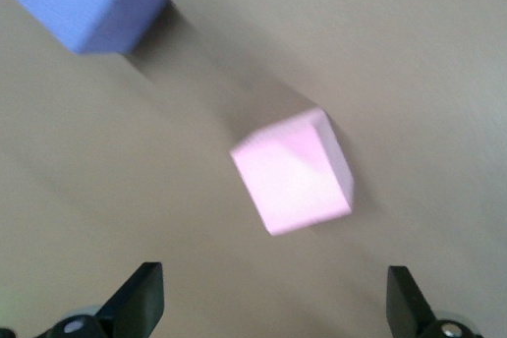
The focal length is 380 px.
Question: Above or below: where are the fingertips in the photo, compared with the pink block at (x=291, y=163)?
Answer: below

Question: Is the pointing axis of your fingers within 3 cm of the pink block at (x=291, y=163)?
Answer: no

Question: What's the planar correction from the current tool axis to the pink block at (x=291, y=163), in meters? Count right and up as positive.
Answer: [0.005, 0.041]

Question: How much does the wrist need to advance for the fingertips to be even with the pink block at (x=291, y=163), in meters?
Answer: 0.081

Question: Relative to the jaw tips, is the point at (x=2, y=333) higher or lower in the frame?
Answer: lower

